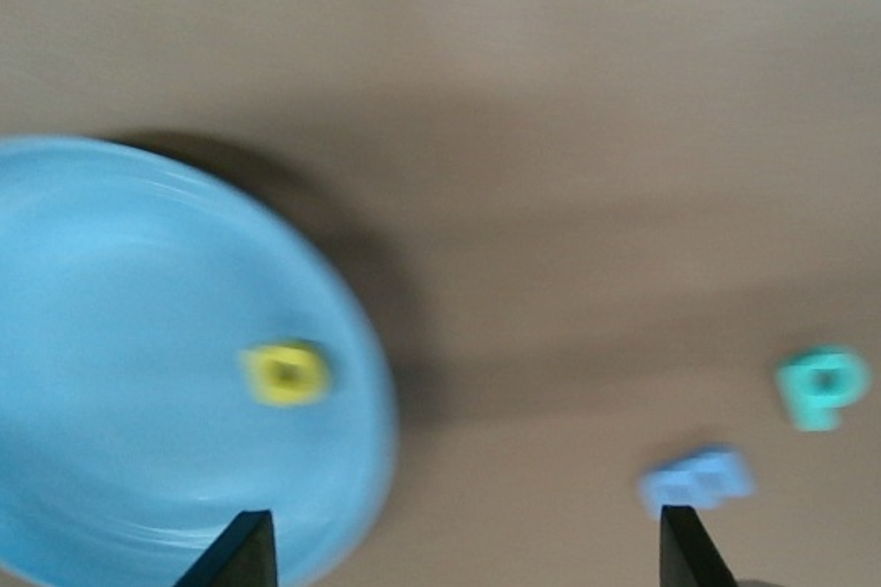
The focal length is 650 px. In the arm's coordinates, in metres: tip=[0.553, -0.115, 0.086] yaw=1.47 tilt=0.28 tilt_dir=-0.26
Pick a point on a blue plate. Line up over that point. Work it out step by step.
Blue plate: at (72, 301)
Spot straight below the gripper: (495, 350)
Offset right in the picture: about -0.158 m
Offset up in the picture: about 0.024 m
Picture right, in the arm's axes = (cos(yaw), sin(yaw)) = (cos(1.47), sin(1.47)) = (0.101, 0.995)
Picture up, in the arm's axes = (-sin(yaw), cos(yaw)) = (-0.995, 0.101)
Move = offset right * picture right + offset up * picture up = -0.158 * (0.101, 0.995) + 0.024 * (-0.995, 0.101) = (-0.040, -0.155) m
Goal = tip + move = (0.553, -0.115) + (-0.040, -0.155) = (0.513, -0.270) m
Distance to move = sqrt((-0.040)^2 + (-0.155)^2) = 0.160 m
Lined up before the move (within 0.02 m)? 0.160 >= 0.02, so no
